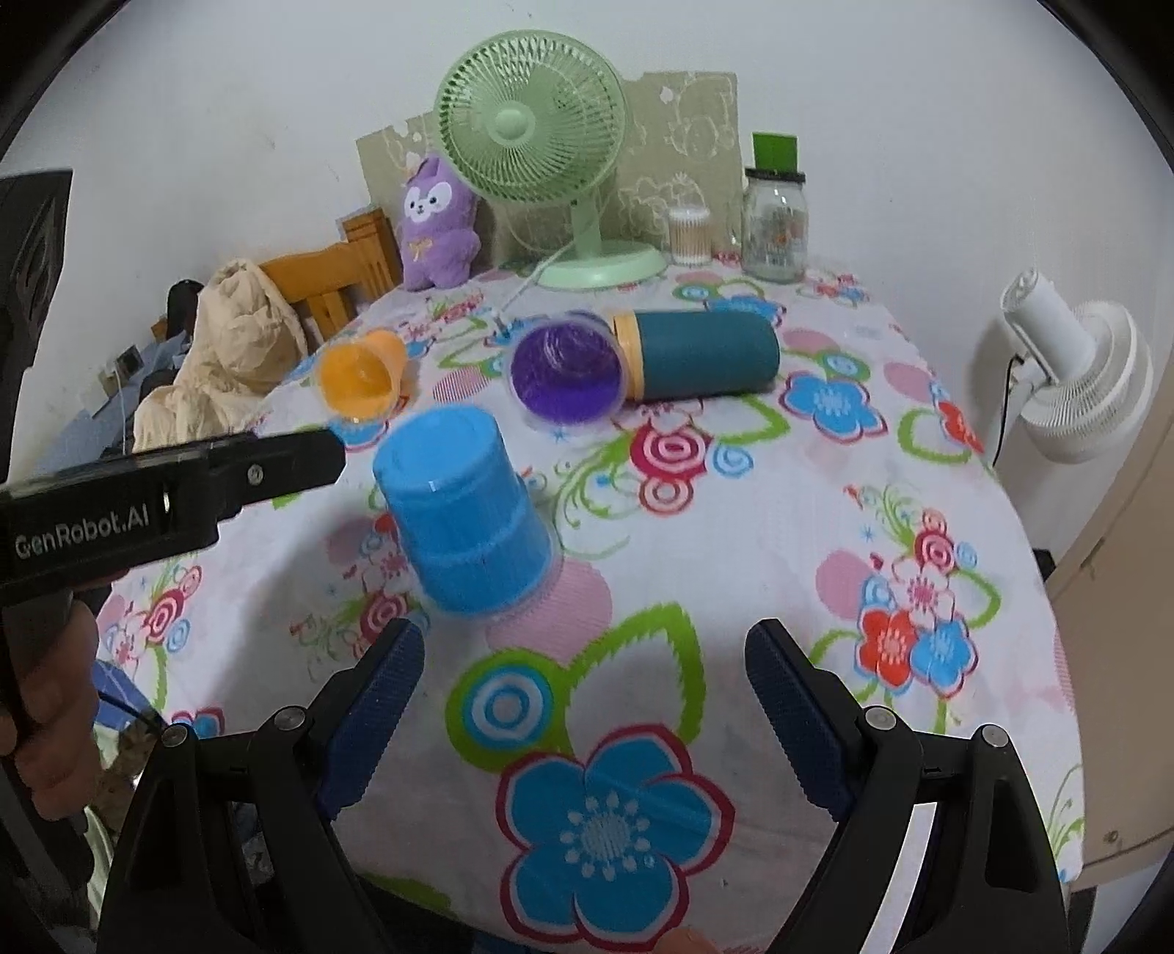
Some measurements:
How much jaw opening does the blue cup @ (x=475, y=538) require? 5.5 centimeters, roughly.
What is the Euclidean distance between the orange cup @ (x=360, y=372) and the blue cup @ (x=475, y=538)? ~27.8 centimeters
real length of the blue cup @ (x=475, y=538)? 9.2 centimeters end to end.
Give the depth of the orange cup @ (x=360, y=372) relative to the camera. 35.9 centimeters, roughly.
